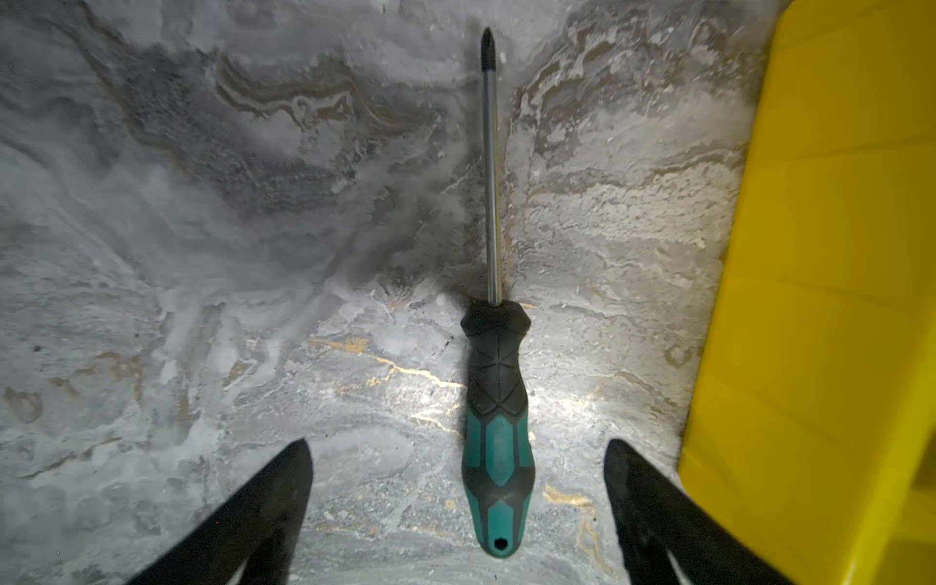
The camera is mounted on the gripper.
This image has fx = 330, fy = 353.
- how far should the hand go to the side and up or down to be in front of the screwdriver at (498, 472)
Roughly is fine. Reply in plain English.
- Relative to where the gripper currently aims, the screwdriver lies 2 cm to the right and 4 cm down.
